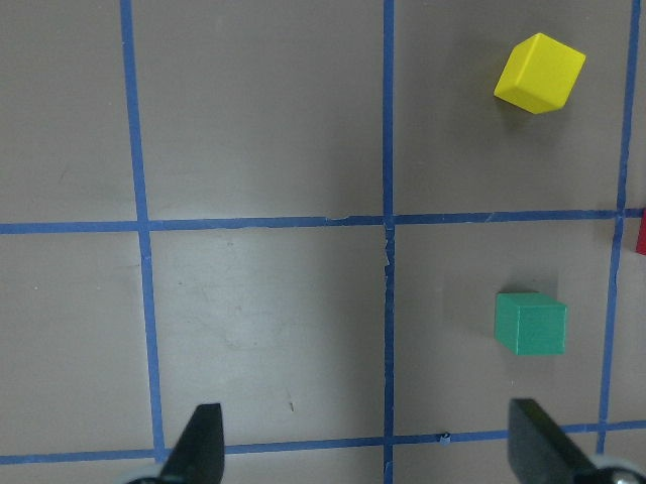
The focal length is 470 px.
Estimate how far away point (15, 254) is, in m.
0.451
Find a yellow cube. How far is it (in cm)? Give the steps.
Pixel: (541, 71)
Opposite edges: (508, 59), (571, 89)
Apparent size = sqrt((571 - 508)^2 + (89 - 59)^2) = 70 px
Actual size: about 6.4 cm
Depth = focal length * actual size / apparent size = 470 * 6.4 / 70 = 43.0 cm
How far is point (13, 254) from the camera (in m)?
0.451
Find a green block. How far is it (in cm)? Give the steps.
Pixel: (530, 320)
Opposite edges: (496, 323), (565, 323)
Apparent size = 565 - 496 = 69 px
Actual size: about 6.4 cm
Depth = focal length * actual size / apparent size = 470 * 6.4 / 69 = 43.6 cm
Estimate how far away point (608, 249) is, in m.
0.489
